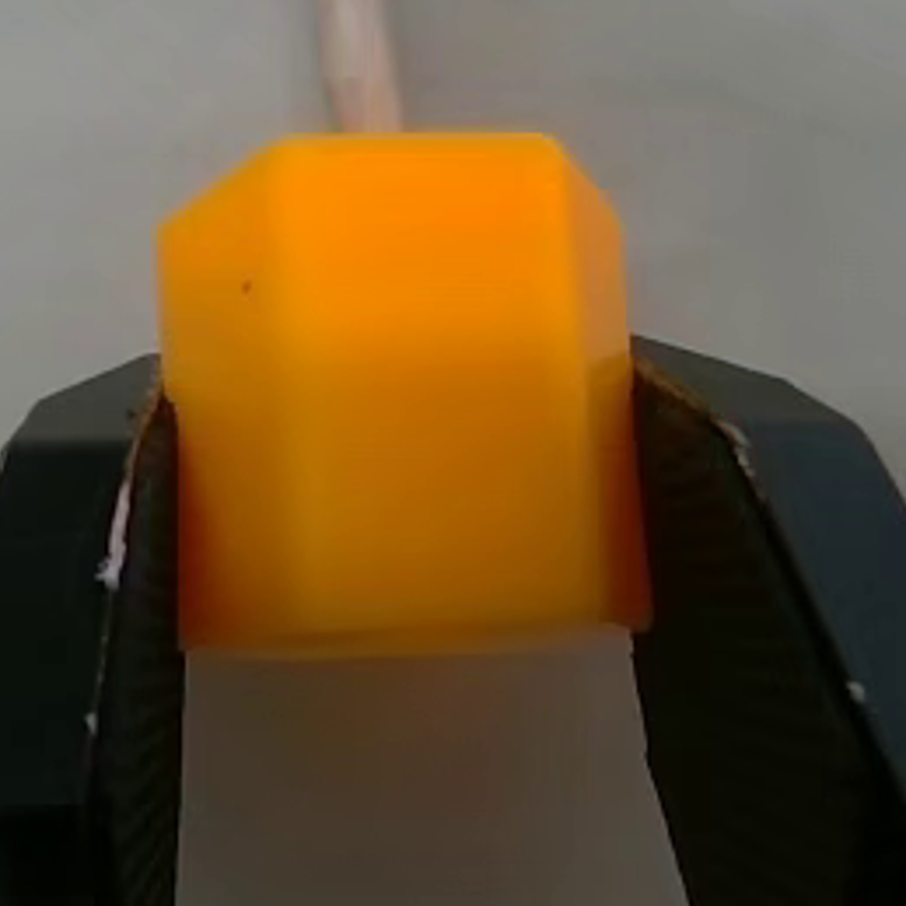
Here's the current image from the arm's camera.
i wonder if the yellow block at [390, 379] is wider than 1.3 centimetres Yes.
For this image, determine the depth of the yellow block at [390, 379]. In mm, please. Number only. 78
